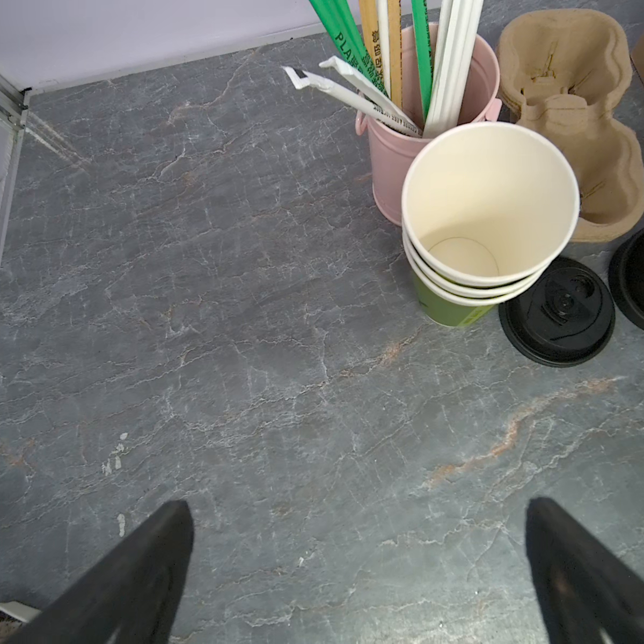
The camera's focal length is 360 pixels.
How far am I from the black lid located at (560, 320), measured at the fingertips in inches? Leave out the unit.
10.3

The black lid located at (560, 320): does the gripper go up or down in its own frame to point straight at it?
down

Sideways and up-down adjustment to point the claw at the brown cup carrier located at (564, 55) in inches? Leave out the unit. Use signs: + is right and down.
(8.1, -5.6)

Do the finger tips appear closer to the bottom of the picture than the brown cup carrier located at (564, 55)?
yes

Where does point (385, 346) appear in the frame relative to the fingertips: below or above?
above

